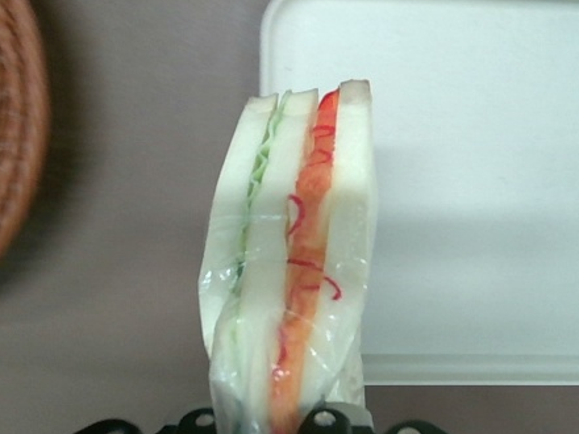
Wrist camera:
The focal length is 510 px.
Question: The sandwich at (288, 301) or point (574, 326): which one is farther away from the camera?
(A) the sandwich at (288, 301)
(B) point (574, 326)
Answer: (B)

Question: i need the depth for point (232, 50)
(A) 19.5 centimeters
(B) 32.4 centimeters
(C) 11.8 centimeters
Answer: (B)

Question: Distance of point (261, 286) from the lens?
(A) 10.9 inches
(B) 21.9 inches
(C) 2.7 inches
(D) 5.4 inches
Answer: (D)

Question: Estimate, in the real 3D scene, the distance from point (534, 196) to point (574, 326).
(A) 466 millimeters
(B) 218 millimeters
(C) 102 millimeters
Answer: (C)

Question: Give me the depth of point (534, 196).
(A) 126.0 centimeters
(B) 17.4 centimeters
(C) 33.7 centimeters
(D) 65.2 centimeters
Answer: (C)

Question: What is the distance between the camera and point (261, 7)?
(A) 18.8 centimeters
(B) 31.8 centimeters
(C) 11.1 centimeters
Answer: (B)

